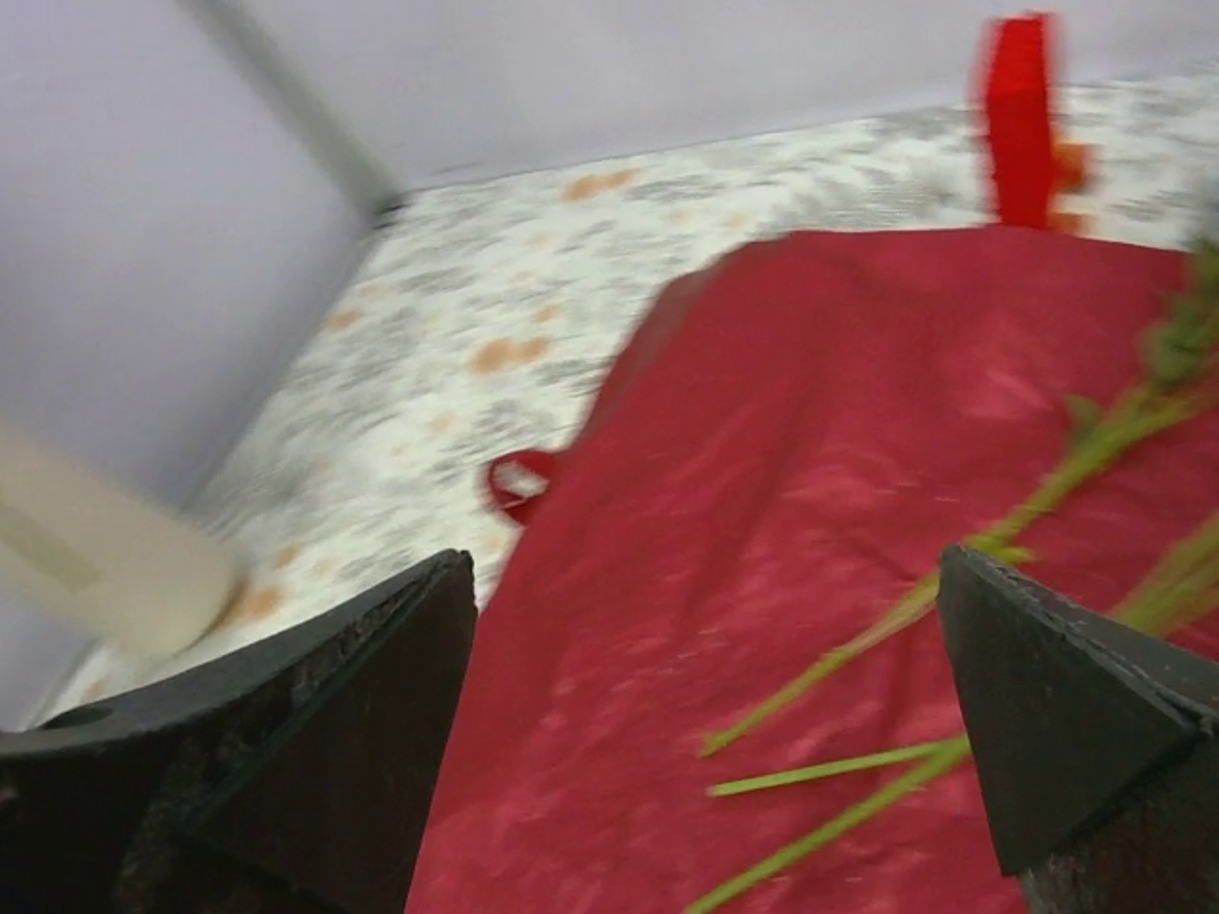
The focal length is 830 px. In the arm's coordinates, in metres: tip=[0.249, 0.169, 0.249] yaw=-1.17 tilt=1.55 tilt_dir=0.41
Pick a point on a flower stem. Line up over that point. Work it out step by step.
Flower stem: at (922, 779)
Spot straight below the gripper: (946, 862)
Offset right in the image: about -0.004 m
Offset up in the image: about 0.032 m
Image right, in the arm's axes = (cos(yaw), sin(yaw)) = (cos(-1.17), sin(-1.17)) = (0.390, -0.921)
Image up, in the arm's axes = (-sin(yaw), cos(yaw)) = (0.921, 0.390)
Move = offset right * image right + offset up * image up = -0.004 * (0.390, -0.921) + 0.032 * (0.921, 0.390) = (0.028, 0.016) m
New position = tip + move = (0.249, 0.169) + (0.028, 0.016) = (0.277, 0.185) m
Length of the move = sqrt(0.028^2 + 0.016^2) = 0.032 m
Lined up before the move (within 0.02 m)? 0.032 >= 0.02, so no
